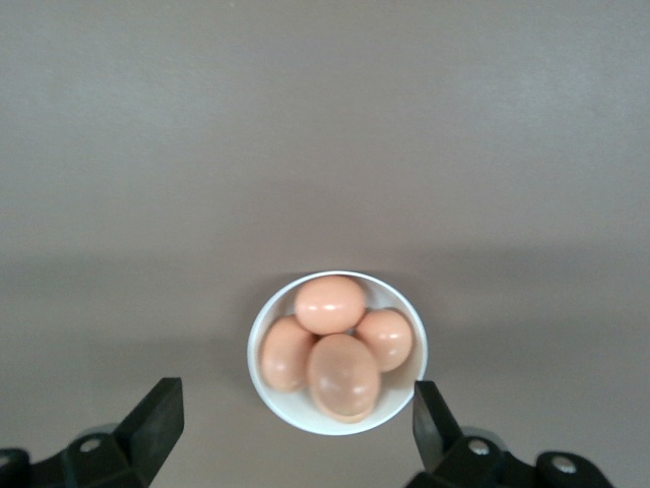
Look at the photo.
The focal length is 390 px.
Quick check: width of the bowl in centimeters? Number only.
12.4
